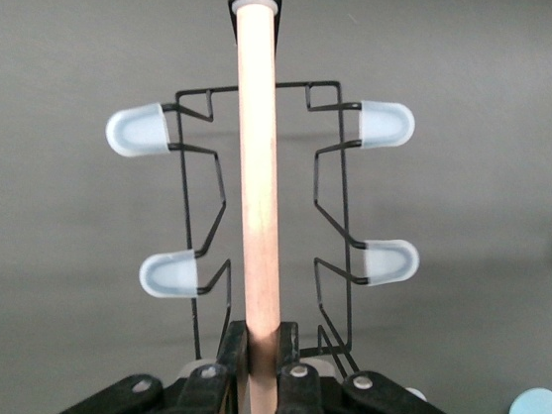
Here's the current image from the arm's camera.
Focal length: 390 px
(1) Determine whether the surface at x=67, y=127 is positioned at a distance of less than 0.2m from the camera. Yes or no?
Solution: No
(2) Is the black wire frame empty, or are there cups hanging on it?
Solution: Empty
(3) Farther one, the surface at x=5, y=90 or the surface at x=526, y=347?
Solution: surface at x=526, y=347
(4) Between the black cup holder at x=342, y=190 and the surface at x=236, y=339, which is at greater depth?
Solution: black cup holder at x=342, y=190
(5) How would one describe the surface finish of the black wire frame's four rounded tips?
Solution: Smooth, whitish and translucent
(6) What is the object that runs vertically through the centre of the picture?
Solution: It is a light-coloured wooden rod.
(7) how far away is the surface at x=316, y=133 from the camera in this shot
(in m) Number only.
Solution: 0.46
